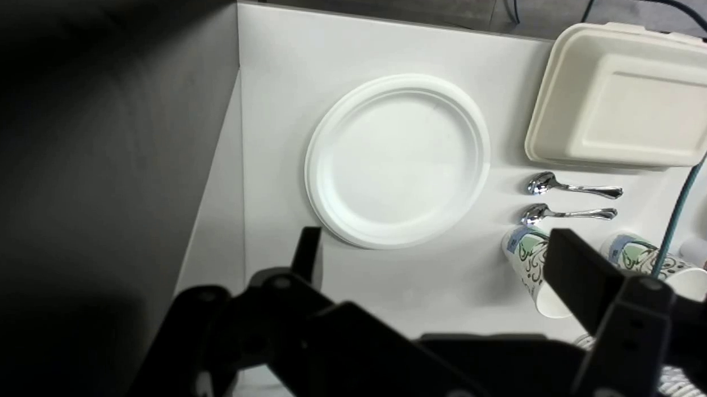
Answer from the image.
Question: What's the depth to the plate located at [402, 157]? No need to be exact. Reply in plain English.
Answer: The estimated depth of the plate located at [402, 157] from the camera is 49 cm.

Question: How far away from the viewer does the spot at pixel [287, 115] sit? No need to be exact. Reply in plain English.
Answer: From where the picture was taken, the spot at pixel [287, 115] is about 45 cm away.

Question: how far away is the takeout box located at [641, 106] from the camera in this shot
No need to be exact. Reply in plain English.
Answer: The takeout box located at [641, 106] lies at roughly 44 cm from the camera.

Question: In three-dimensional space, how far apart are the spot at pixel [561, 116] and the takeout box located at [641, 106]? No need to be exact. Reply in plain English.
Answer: The actual distance between the spot at pixel [561, 116] and the takeout box located at [641, 106] is close to 8 cm.

